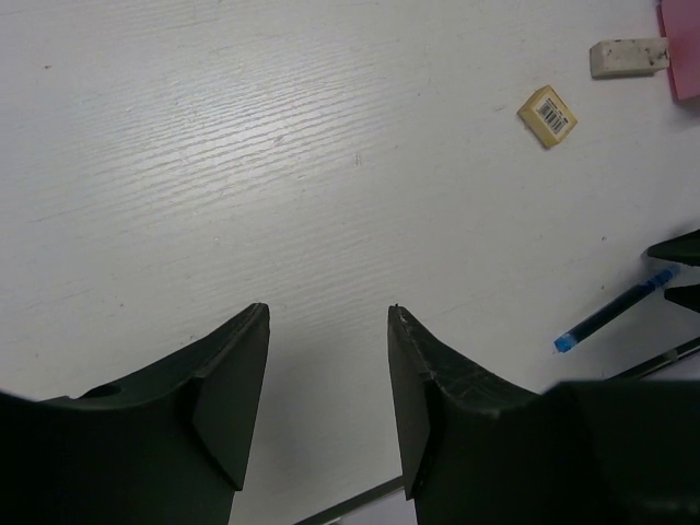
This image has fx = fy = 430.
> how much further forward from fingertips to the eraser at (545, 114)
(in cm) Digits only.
16.8
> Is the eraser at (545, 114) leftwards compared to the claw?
No.
